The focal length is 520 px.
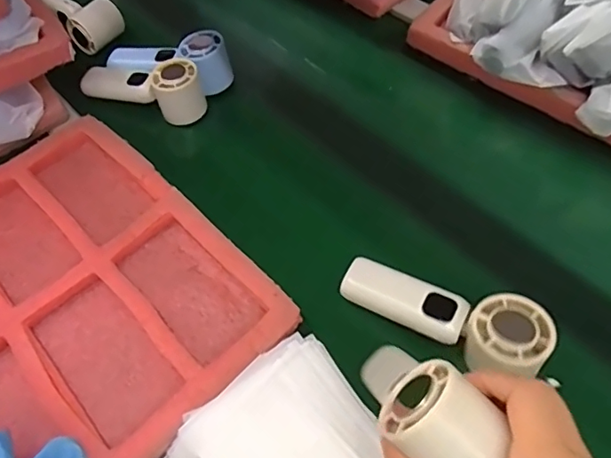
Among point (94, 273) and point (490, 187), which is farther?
point (490, 187)

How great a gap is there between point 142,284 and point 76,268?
0.201 ft

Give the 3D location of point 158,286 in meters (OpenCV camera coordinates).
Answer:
(-0.135, 0.053, 0.463)

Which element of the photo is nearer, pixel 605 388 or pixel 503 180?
pixel 605 388

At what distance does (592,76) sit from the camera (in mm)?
569

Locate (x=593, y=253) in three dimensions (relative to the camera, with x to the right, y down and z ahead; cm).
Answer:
(32.0, 2.6, 66.6)

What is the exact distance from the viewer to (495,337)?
414 mm

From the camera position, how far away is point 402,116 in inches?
28.20

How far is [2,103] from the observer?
50.5 cm

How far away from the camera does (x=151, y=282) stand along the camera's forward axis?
1.532ft

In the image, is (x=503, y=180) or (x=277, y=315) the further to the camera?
(x=503, y=180)

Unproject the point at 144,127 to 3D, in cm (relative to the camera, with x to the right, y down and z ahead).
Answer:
(-20.4, -12.8, 62.8)

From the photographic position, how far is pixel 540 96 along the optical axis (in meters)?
0.60

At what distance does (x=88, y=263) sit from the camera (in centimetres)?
45.2

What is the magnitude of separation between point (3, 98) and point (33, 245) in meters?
0.17

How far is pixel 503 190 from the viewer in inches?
26.55

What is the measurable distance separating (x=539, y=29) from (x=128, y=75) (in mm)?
453

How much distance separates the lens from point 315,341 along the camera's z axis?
0.43 m

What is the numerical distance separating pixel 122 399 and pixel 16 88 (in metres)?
0.35

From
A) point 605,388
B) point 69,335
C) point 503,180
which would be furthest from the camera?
point 503,180

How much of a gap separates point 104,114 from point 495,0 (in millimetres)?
462

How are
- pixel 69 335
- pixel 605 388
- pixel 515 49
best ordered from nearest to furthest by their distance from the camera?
pixel 69 335 < pixel 605 388 < pixel 515 49

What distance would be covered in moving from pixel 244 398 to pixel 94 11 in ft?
1.74
